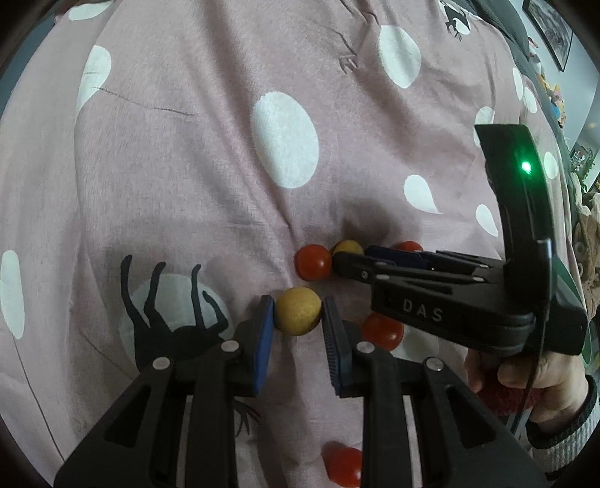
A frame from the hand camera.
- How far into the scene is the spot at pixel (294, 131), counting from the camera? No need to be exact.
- Depth: 157 millimetres.
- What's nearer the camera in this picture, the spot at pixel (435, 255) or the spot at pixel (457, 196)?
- The nearer one is the spot at pixel (435, 255).
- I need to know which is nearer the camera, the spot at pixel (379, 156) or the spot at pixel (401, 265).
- The spot at pixel (401, 265) is nearer.
